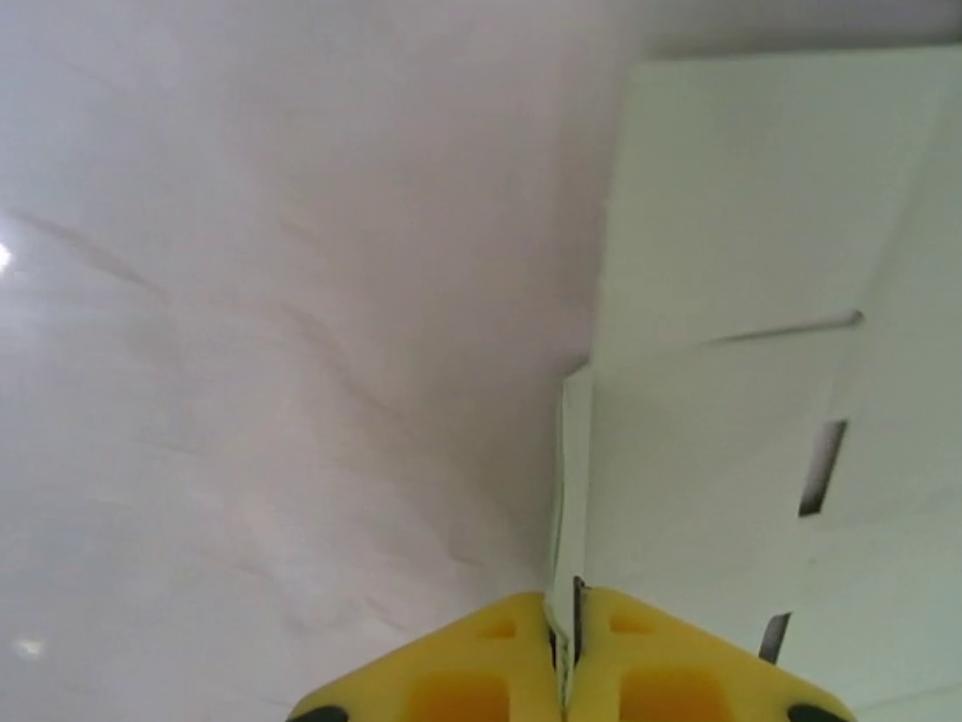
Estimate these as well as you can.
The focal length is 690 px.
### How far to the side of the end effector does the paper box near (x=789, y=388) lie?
1.3 in right.

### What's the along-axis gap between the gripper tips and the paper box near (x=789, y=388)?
Around 0.9 in.

